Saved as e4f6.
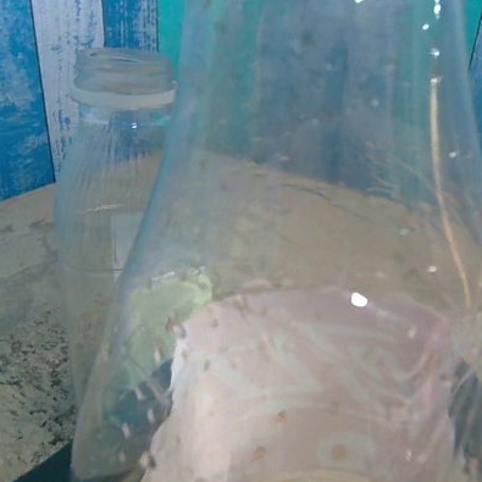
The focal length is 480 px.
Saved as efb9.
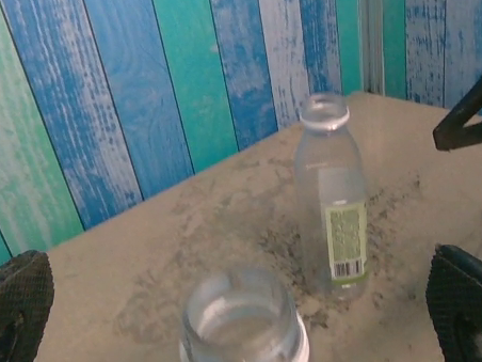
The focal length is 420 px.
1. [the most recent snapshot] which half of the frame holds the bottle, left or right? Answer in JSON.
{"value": "right"}
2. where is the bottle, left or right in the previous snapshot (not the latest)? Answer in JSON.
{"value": "left"}
